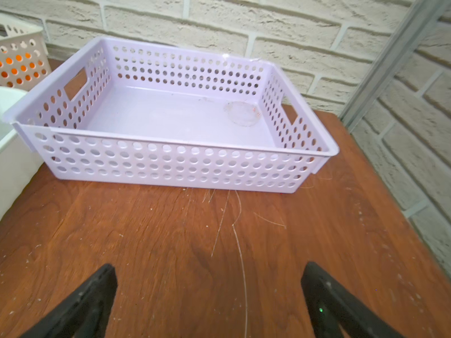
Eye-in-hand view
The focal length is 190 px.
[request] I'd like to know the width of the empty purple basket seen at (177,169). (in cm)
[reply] 32.7
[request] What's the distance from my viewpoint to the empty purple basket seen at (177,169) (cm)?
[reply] 20.0
